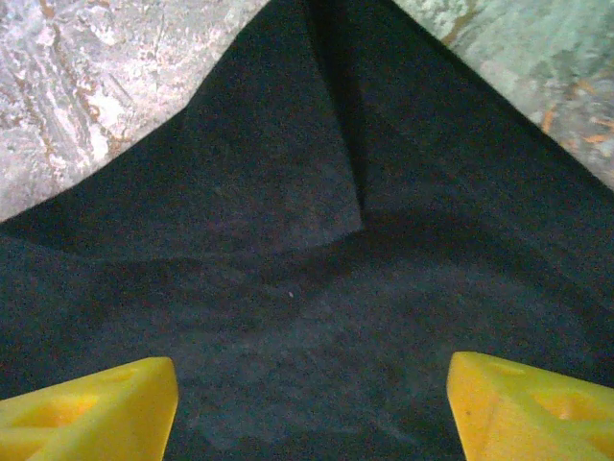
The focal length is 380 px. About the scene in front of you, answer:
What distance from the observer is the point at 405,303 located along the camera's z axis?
0.440 feet

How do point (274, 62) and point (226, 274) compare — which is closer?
point (274, 62)

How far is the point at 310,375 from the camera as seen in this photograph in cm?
15.8

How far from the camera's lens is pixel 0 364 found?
0.715ft

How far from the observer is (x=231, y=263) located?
0.147 m

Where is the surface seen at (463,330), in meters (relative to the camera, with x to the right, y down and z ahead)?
(0.055, 0.036, 0.133)

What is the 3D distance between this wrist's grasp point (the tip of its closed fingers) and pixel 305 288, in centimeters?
5.2

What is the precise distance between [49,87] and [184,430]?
17.1 cm

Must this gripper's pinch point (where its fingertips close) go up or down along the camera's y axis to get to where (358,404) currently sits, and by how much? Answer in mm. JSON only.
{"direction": "down", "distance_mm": 38}

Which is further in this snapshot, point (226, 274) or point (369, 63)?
point (226, 274)

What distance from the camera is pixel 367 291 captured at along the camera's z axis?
136 millimetres

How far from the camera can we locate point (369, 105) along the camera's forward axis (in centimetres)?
11.3

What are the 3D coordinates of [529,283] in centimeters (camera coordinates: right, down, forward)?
(7.2, 1.7, 12.1)

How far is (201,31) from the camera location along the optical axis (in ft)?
0.390

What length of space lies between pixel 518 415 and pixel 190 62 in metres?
0.130

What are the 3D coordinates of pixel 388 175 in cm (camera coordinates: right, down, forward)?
(2.5, -1.8, 11.9)

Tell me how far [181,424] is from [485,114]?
0.649ft

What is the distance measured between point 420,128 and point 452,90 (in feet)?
0.043

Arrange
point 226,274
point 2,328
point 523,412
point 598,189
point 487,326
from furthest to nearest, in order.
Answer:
1. point 2,328
2. point 226,274
3. point 487,326
4. point 598,189
5. point 523,412

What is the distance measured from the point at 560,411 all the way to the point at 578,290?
6.0 centimetres

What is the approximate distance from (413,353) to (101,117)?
148 millimetres

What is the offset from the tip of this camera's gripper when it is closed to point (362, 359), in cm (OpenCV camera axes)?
(2.0, 1.6, 5.5)

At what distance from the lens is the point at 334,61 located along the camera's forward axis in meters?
0.110

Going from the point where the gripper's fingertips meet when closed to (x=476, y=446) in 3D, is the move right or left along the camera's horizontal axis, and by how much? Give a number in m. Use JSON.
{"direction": "right", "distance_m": 0.036}

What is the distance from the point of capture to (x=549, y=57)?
9.8cm

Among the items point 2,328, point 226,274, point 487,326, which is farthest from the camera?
point 2,328
